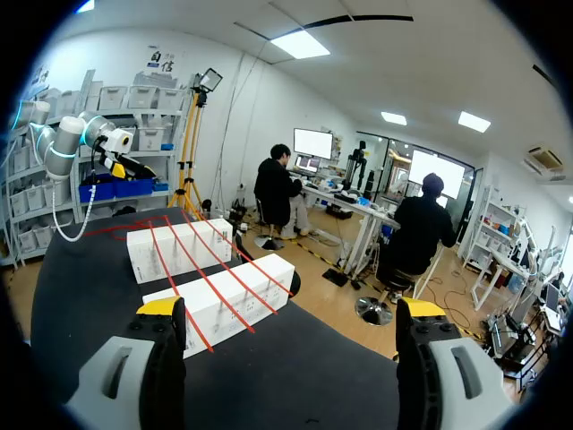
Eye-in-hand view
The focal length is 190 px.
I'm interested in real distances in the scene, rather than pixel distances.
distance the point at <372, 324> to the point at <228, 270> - 1.4 m
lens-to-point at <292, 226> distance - 2.4 m
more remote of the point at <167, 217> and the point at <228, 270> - the point at <167, 217>
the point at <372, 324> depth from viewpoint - 1.3 m
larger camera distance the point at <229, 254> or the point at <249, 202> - the point at <249, 202>
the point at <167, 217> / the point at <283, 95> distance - 3.1 m
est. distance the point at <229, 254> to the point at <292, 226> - 1.9 m
